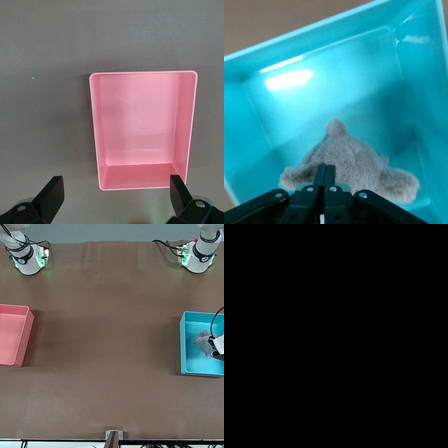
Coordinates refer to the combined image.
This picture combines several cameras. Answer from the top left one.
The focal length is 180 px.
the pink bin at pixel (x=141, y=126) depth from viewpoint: 0.544 m
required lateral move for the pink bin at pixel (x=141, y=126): right
